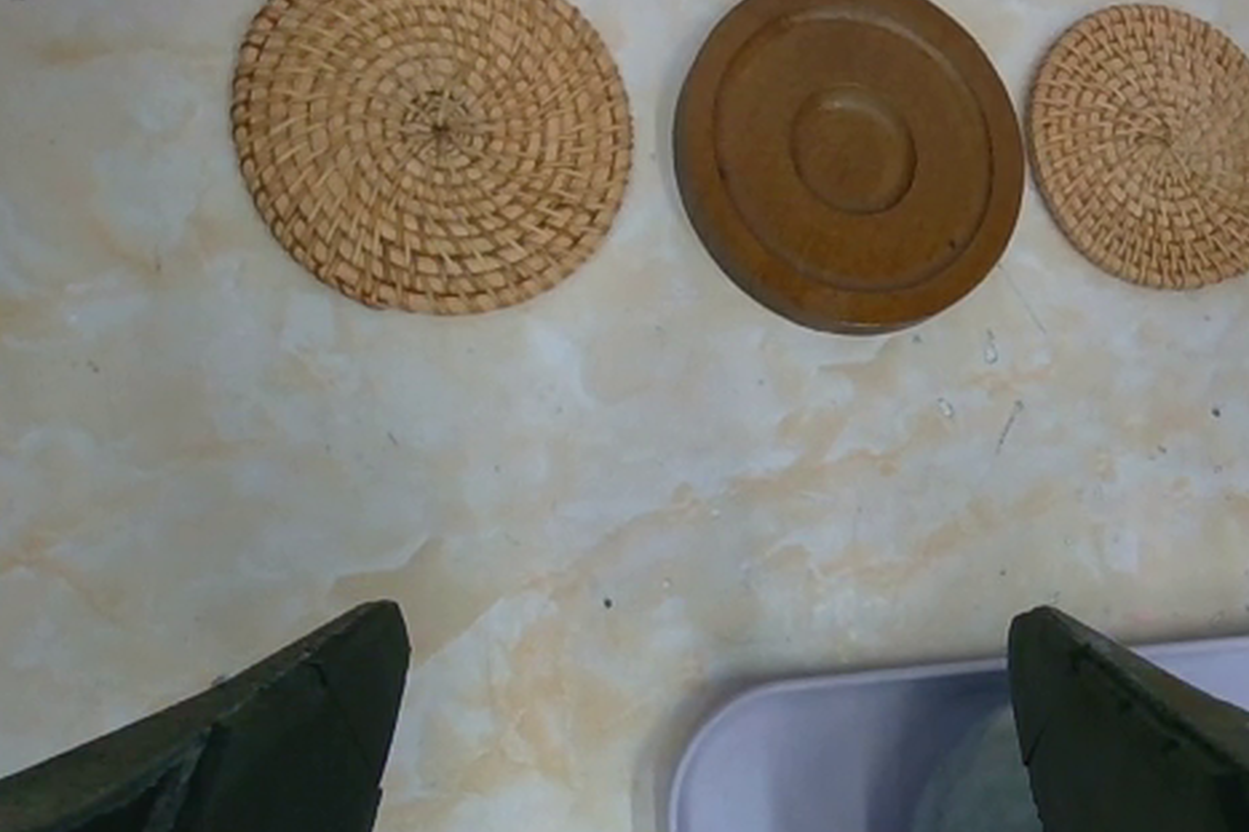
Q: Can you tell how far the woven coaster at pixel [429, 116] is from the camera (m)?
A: 0.284 m
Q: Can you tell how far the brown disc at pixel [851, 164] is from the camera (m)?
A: 0.311 m
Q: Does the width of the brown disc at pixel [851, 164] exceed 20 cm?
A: no
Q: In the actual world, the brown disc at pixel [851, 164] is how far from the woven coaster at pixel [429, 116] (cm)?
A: 12.2 cm
